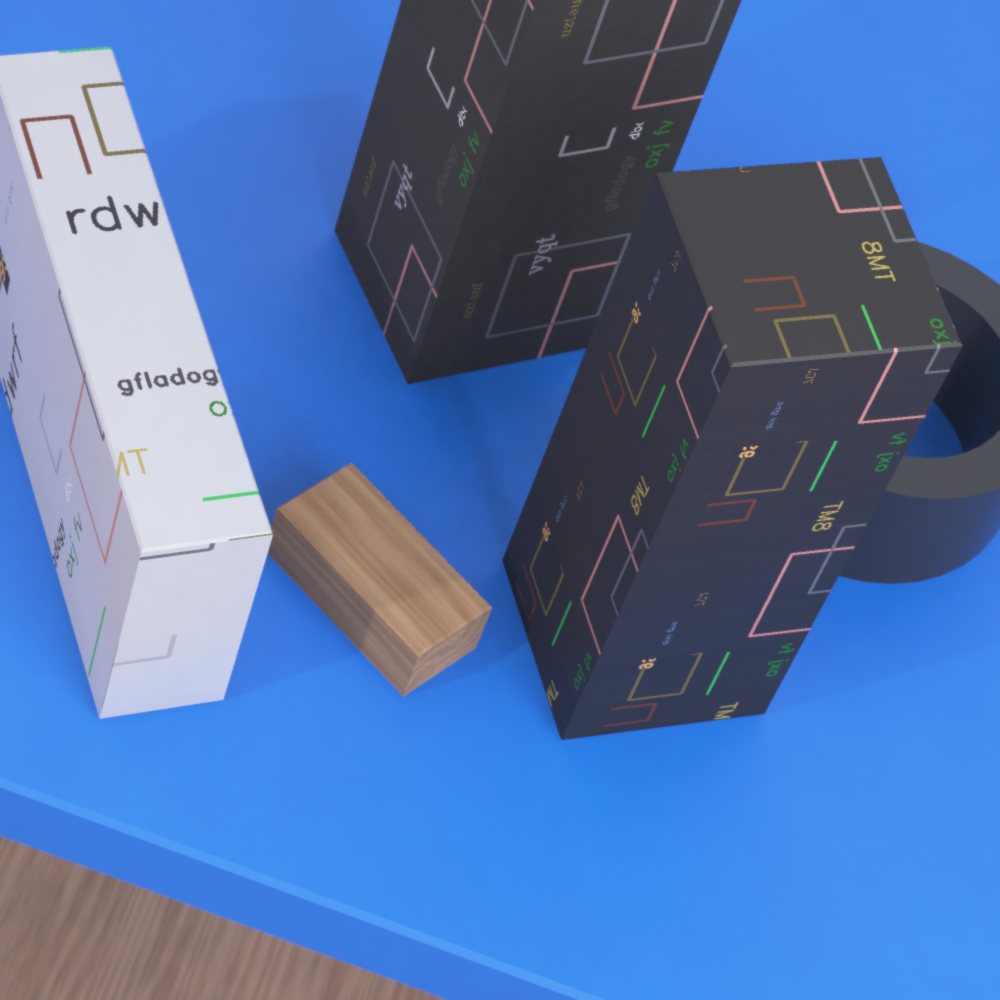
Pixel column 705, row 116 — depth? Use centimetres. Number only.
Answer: 122.2
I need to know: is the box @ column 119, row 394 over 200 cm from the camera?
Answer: no
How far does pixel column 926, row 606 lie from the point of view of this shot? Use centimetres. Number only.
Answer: 111.6
